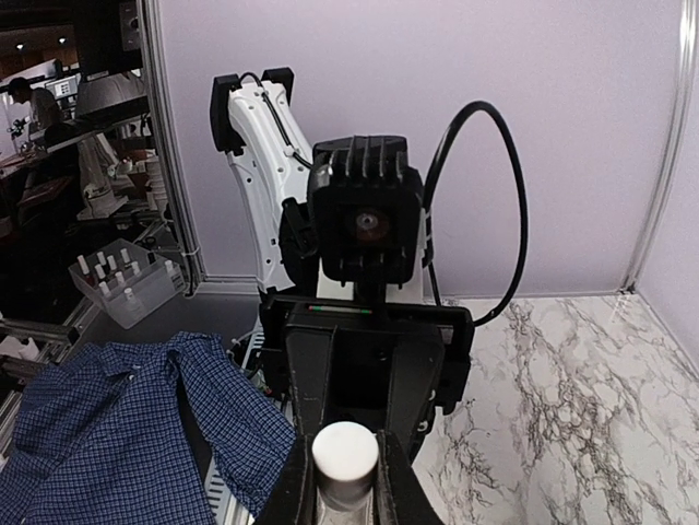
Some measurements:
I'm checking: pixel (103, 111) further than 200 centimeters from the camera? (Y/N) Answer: N
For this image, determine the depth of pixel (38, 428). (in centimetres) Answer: 40.4 centimeters
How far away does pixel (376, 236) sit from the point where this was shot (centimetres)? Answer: 12.8 centimeters
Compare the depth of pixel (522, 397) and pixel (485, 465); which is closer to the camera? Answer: Pixel (485, 465)
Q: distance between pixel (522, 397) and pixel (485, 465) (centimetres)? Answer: 13.6 centimeters
